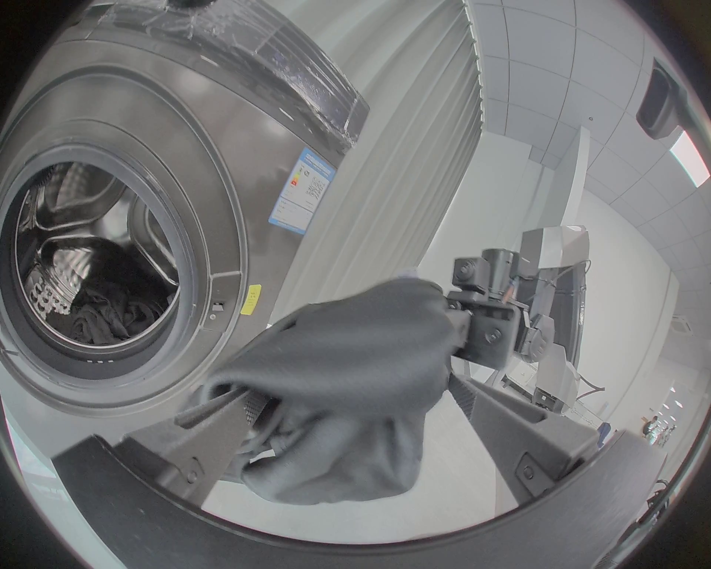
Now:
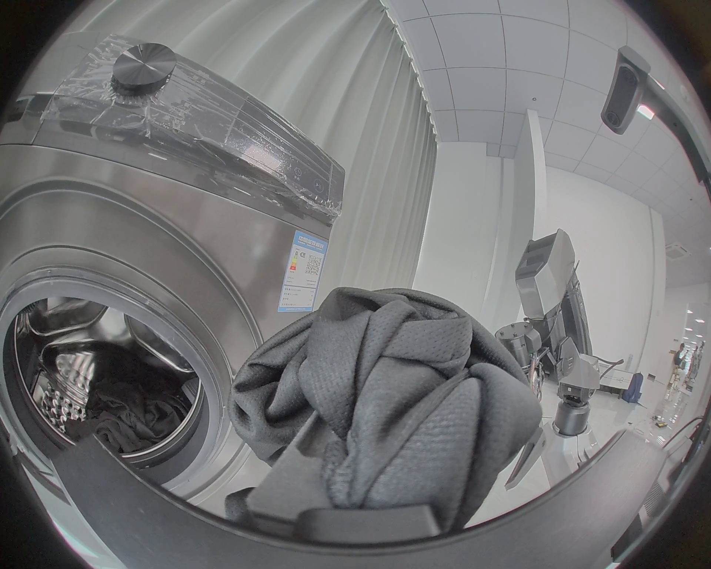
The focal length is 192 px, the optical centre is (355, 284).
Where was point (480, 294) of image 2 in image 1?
hidden
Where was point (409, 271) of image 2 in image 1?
[421, 245]
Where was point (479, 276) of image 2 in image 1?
hidden
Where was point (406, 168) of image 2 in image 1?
[443, 144]
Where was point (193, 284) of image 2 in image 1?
[195, 170]
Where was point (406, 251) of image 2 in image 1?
[421, 228]
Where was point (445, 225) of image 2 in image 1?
[468, 214]
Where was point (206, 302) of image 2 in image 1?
[201, 191]
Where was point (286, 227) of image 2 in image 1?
[295, 140]
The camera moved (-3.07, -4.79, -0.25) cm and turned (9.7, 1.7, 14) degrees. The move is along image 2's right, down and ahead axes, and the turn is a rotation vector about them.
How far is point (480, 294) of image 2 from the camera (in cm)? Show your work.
In image 1: hidden, so can't triangulate
Estimated depth ≈ 214.0 cm
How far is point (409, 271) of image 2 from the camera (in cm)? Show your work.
In image 1: (421, 245)
Lens distortion: small
Without the rotation = (421, 245) rotated by (-9.7, -1.7, -14) degrees = (406, 264)
Disparity in y = 264 - 271 = -7 px, too small to triangulate
Estimated depth ≈ 215.7 cm
